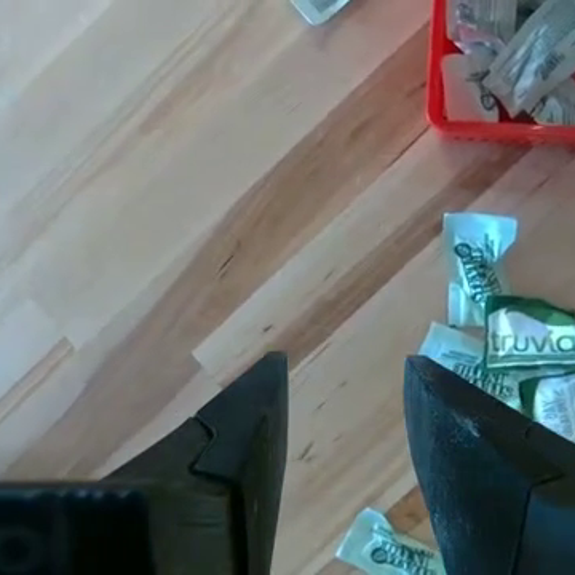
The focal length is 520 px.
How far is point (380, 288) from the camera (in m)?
0.276
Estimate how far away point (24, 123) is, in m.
0.295
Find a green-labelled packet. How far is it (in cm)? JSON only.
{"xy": [534, 329], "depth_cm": 26.1}
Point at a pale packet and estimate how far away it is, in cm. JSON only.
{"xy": [574, 26], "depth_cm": 23.3}
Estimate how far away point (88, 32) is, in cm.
29.4
